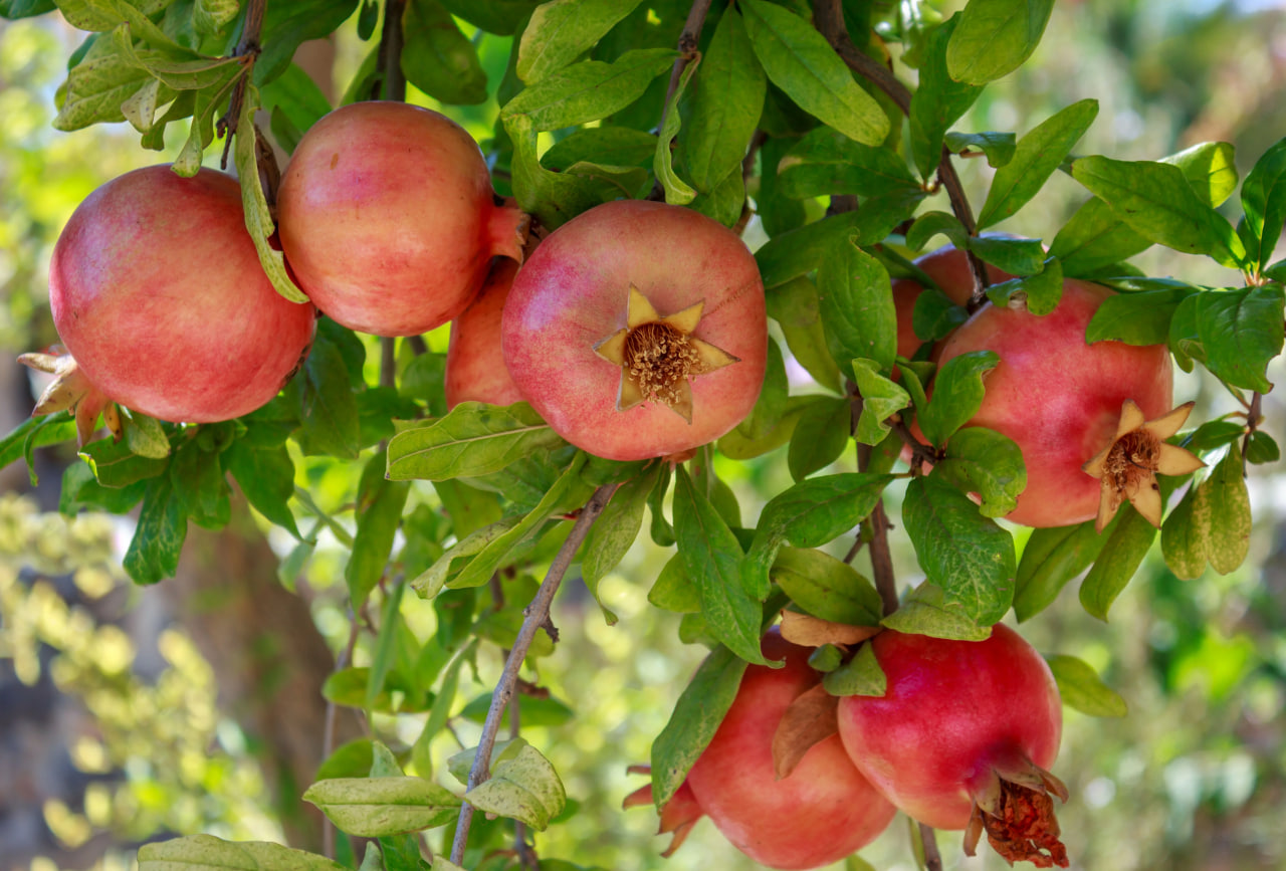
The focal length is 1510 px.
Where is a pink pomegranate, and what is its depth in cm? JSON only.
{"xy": [173, 300], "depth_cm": 47.3}
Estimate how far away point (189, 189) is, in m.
0.480
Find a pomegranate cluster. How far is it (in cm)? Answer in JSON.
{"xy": [884, 755], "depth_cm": 50.4}
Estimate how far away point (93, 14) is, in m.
0.449
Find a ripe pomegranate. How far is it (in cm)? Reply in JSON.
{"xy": [756, 790], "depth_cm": 53.5}
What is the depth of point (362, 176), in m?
0.467
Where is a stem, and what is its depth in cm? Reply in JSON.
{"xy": [521, 654], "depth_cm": 46.9}
